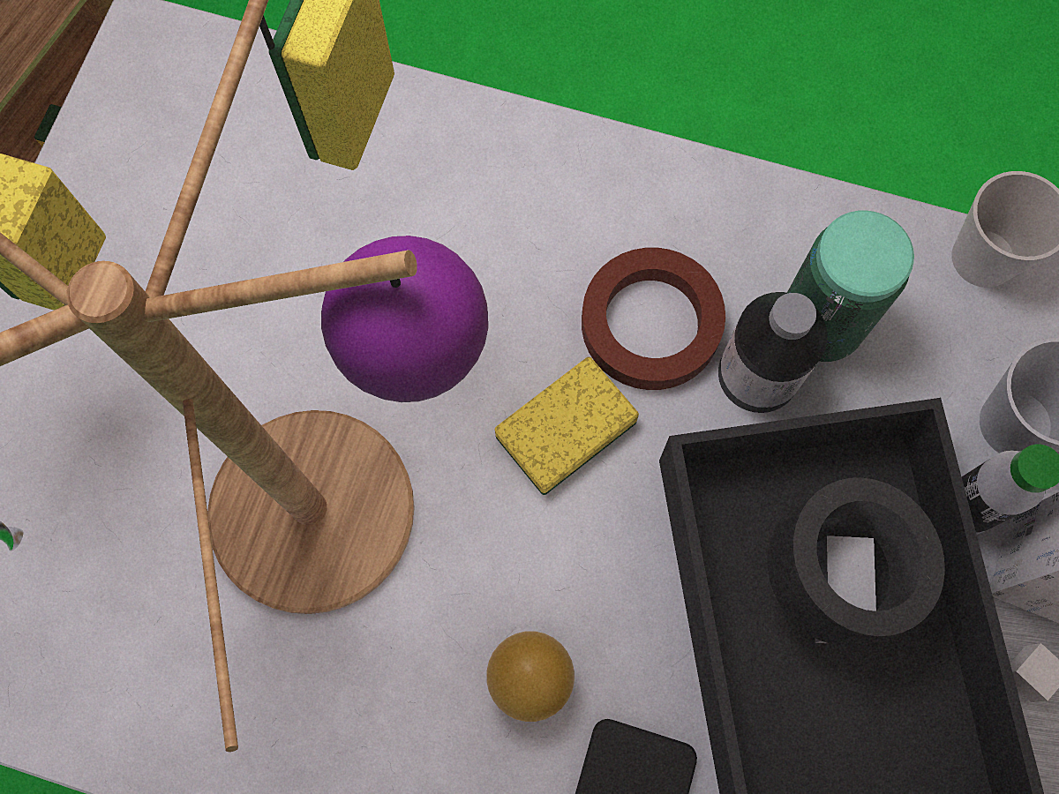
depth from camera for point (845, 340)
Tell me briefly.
Point (845, 340) appears at a camera distance of 86.3 cm.
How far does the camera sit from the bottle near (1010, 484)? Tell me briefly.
The bottle near (1010, 484) is at a depth of 76.8 cm.
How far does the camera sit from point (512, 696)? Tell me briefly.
The camera is separated from point (512, 696) by 78.9 cm.
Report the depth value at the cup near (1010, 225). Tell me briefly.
The distance from the camera to the cup near (1010, 225) is 92.8 cm.
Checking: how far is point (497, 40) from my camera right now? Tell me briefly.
Point (497, 40) sits 177.0 cm from the camera.
